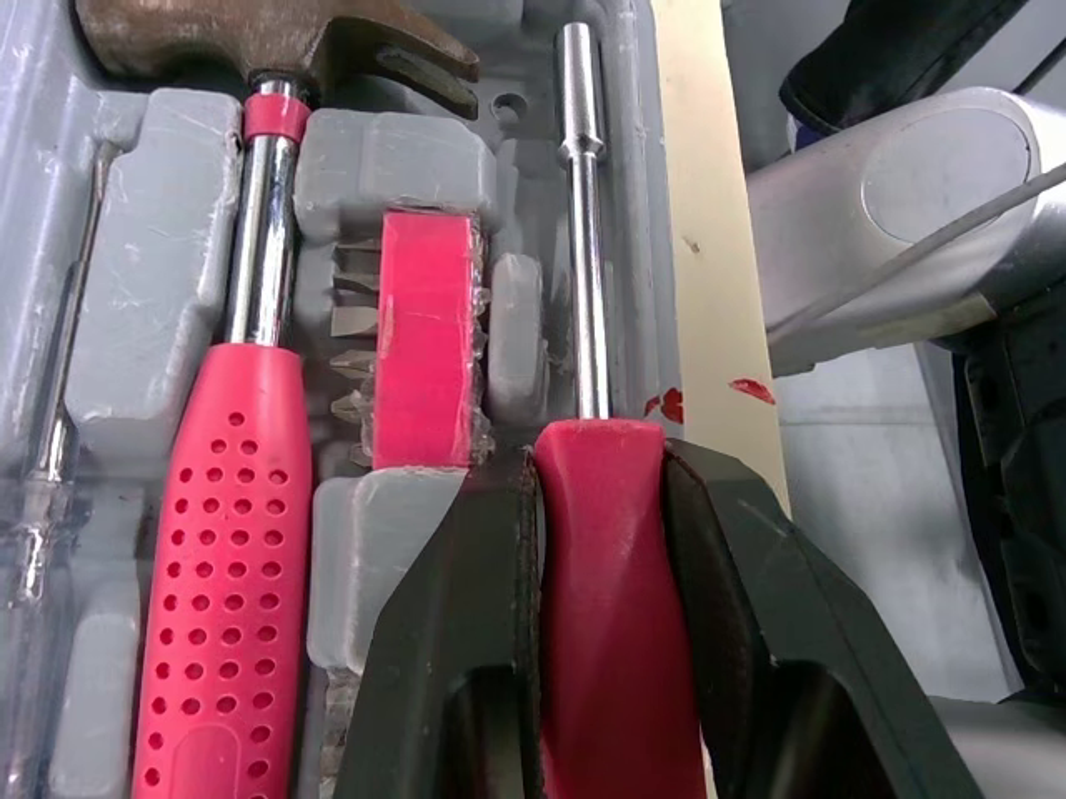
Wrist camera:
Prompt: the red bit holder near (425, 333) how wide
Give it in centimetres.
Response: Around 1.6cm across.

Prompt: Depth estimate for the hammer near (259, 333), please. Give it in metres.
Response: 0.109m, roughly.

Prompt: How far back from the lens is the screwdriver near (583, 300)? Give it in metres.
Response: 0.117m from the camera.

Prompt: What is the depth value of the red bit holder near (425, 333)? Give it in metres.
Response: Approximately 0.110m.

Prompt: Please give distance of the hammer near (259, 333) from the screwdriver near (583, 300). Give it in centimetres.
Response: Close to 5.6cm.

